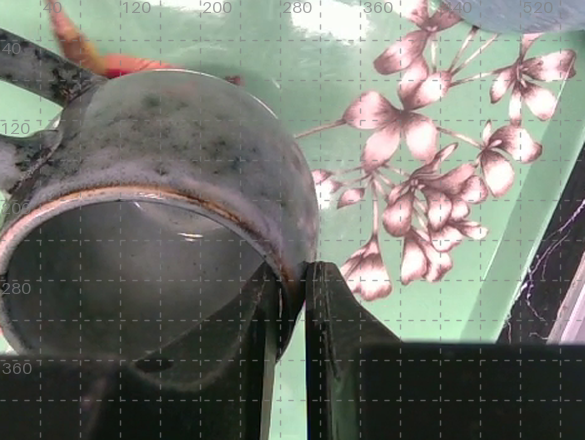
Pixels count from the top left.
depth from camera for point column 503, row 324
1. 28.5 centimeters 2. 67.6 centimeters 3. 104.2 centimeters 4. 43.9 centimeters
1.
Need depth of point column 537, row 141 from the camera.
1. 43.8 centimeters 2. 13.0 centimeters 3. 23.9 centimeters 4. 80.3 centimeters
3.
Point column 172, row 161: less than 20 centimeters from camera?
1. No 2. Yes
2.
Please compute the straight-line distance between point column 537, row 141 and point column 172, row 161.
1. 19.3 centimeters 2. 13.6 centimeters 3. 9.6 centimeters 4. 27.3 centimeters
1.
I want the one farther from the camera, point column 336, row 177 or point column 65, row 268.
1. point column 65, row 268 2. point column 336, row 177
2.
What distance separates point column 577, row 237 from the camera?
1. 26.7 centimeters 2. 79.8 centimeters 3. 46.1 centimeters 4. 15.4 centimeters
1.
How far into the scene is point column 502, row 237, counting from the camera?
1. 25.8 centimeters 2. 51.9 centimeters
1.
